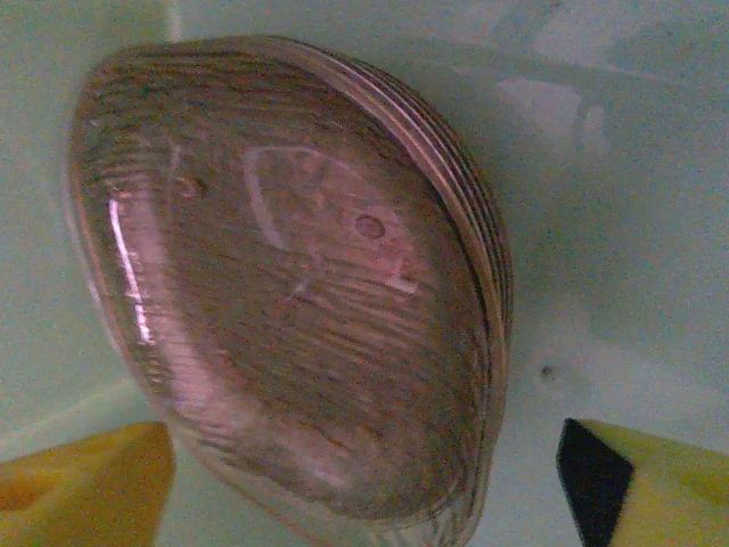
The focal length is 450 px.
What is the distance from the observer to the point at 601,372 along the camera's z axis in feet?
0.383

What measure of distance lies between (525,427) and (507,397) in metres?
0.011

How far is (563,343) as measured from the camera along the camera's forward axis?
120mm

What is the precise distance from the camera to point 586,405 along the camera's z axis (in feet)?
0.399

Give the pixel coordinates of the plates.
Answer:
(285, 296)

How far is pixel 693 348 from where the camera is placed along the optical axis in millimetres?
105

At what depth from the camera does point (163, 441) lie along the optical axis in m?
0.090

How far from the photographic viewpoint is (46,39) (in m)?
0.197

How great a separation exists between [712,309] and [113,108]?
167mm

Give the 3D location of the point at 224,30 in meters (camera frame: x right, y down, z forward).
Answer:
(-0.043, -0.079, 0.144)

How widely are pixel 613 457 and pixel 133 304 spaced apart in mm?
152

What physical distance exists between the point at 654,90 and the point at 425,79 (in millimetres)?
52

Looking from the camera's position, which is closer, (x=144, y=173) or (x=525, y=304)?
(x=525, y=304)

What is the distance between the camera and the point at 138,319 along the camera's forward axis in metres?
0.162

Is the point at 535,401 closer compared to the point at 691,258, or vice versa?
the point at 691,258

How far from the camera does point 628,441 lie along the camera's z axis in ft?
0.255

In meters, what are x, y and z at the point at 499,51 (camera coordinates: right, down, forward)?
(0.034, -0.053, 0.106)

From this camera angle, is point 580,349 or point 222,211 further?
point 222,211
